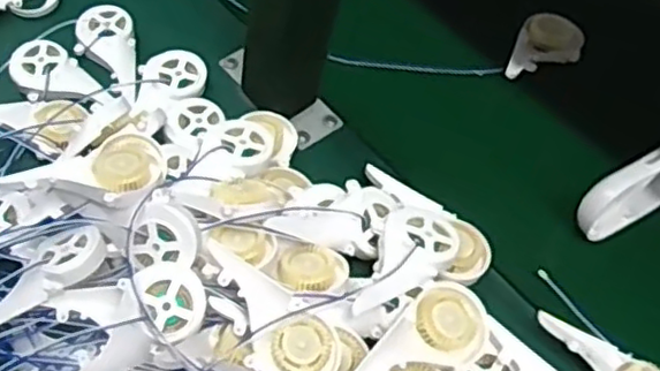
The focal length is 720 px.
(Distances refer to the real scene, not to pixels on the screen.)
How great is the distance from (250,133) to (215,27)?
13.4 centimetres

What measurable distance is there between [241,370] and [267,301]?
0.039m

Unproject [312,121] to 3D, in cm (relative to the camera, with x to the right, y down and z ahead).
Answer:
(-1.5, -4.6, 52.8)

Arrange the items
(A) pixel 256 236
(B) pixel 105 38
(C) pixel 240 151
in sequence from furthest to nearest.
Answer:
(B) pixel 105 38
(C) pixel 240 151
(A) pixel 256 236

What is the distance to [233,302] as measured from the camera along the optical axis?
0.404 metres

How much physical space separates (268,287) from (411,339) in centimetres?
8.1

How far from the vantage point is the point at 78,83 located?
514mm

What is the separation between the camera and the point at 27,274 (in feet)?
1.288

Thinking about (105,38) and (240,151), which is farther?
(105,38)

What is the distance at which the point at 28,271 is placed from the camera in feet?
1.290

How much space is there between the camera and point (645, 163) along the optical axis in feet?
1.664

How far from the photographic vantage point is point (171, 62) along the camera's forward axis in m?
0.520

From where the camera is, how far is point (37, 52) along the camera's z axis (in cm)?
50.3

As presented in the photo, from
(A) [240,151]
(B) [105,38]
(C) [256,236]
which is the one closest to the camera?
(C) [256,236]

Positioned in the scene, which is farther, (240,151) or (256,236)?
(240,151)

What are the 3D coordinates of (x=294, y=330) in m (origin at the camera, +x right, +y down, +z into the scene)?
(-0.021, 0.077, 0.392)

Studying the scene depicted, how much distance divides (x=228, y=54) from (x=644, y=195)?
0.306 m

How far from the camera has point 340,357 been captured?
0.393m

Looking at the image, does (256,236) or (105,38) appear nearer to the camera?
(256,236)

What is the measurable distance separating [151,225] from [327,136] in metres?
0.172

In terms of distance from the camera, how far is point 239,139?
469 millimetres

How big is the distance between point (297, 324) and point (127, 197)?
0.117 metres

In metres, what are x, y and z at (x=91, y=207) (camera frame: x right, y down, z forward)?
(-0.140, 0.013, 0.409)
